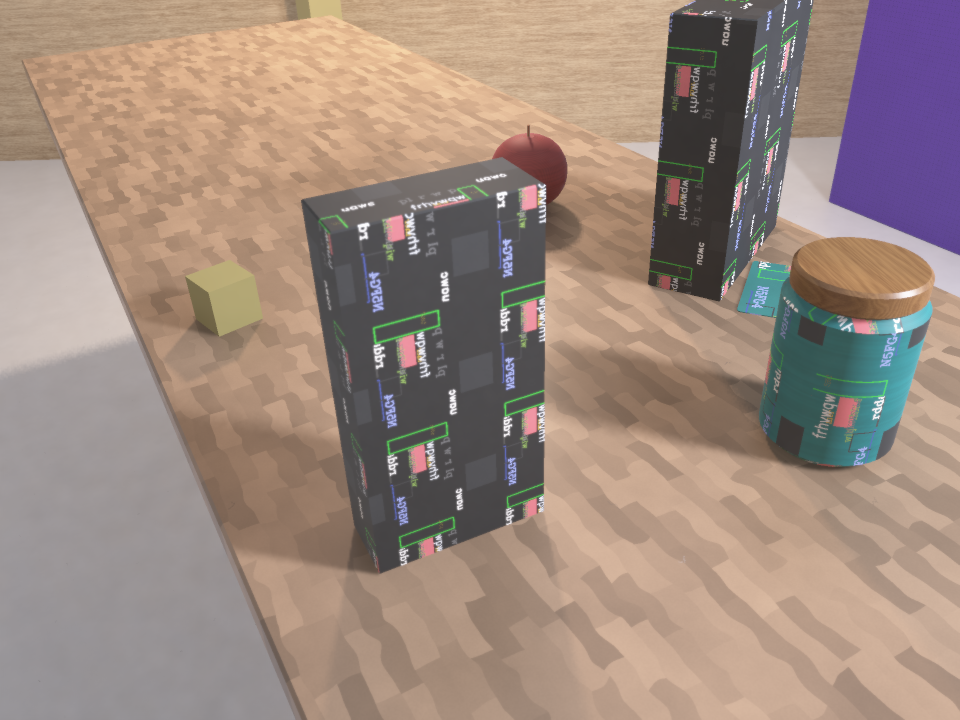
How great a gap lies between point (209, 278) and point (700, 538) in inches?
15.33

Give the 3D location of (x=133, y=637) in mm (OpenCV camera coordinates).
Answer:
(-491, 393, 1192)

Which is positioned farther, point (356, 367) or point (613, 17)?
point (613, 17)

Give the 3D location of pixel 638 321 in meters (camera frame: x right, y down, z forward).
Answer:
(0.115, -0.028, 0.609)

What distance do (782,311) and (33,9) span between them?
290.5cm

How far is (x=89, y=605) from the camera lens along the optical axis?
1.243 metres

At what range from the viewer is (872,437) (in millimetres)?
452

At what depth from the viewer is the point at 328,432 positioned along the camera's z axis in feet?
1.685

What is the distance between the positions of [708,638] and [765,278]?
1.168 feet

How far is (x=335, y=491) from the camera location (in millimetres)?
469

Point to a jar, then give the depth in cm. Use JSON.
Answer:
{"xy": [845, 349], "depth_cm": 42.4}

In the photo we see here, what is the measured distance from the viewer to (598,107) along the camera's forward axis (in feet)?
9.114

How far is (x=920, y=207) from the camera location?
6.951 feet

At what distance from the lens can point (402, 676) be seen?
367 millimetres

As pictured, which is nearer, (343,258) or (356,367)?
(343,258)

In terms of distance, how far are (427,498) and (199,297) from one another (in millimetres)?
295

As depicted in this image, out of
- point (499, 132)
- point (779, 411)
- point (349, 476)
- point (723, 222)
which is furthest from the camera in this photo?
point (499, 132)

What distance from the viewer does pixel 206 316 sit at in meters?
0.616
